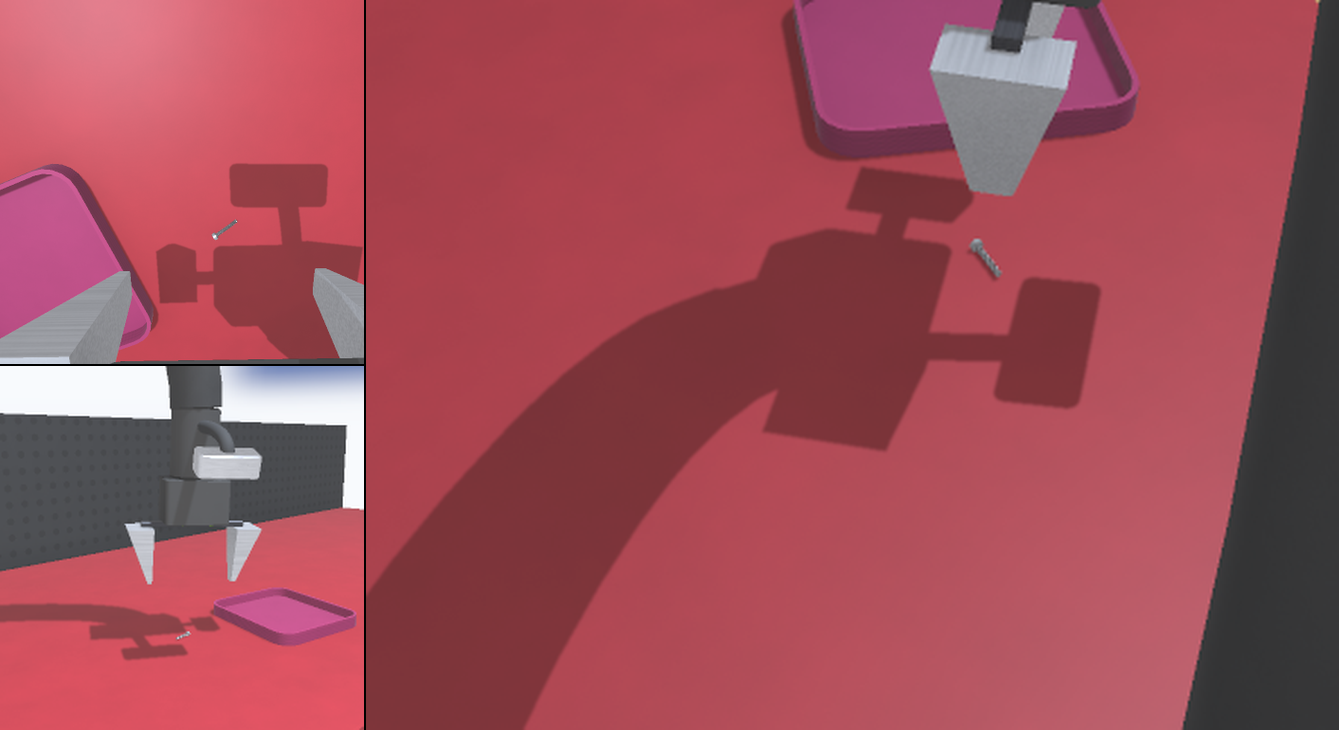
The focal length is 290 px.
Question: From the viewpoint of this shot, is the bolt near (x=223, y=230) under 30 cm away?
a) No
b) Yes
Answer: b

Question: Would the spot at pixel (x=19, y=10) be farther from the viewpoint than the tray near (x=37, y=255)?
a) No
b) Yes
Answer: a

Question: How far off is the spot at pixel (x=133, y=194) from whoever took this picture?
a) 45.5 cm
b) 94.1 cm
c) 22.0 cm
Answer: c

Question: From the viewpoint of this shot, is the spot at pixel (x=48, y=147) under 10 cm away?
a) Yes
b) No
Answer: b

